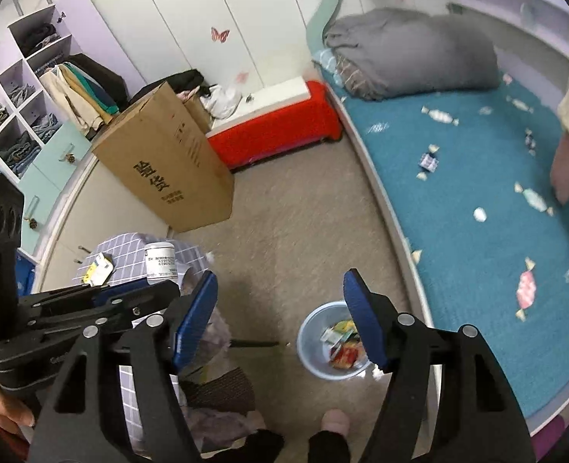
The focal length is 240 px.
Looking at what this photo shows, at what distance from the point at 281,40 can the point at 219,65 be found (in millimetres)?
440

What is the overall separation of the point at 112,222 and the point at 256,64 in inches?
51.30

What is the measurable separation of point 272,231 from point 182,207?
55.2 centimetres

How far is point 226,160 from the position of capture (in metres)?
1.460

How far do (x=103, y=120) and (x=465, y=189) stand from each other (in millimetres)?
1702

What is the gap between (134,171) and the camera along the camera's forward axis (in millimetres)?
1029

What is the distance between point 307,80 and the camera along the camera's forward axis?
1365mm

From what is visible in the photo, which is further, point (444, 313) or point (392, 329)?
point (444, 313)

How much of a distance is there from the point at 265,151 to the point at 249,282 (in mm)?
817

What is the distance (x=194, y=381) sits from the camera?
0.505 metres

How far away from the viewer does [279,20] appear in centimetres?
100.5

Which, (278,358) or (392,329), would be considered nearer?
(392,329)

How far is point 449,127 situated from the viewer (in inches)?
26.41

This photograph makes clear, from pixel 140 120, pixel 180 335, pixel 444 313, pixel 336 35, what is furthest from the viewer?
pixel 336 35

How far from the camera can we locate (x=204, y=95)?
1236 millimetres

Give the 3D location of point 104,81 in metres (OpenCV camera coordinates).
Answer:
(-1.122, -0.898, 0.915)

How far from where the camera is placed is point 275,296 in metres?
1.059

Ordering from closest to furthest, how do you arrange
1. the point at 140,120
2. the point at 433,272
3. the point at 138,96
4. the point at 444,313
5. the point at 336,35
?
1. the point at 444,313
2. the point at 433,272
3. the point at 140,120
4. the point at 336,35
5. the point at 138,96

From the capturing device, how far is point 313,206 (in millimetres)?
1248

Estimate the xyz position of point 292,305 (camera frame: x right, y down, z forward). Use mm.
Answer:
(37, 324, 1011)

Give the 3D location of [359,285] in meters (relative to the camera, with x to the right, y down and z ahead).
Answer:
(0.035, 0.025, 0.105)

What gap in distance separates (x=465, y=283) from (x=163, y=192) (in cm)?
138.5

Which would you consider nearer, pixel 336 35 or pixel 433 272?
pixel 433 272
